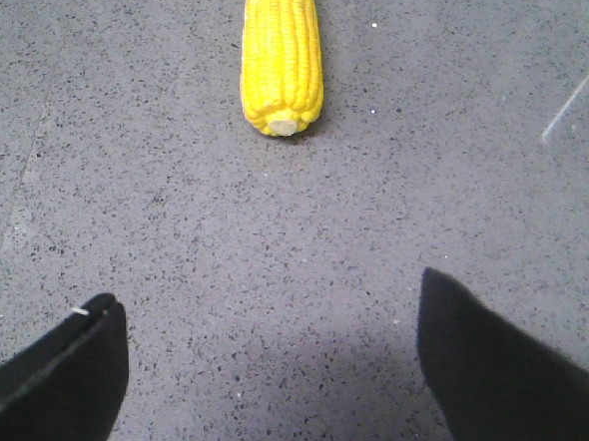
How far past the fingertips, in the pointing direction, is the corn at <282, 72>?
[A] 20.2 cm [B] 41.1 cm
A
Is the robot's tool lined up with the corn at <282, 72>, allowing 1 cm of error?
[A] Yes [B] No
B
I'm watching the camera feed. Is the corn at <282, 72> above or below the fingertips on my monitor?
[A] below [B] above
B
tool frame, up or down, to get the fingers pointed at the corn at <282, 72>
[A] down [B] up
B
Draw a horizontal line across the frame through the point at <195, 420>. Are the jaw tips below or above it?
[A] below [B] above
B
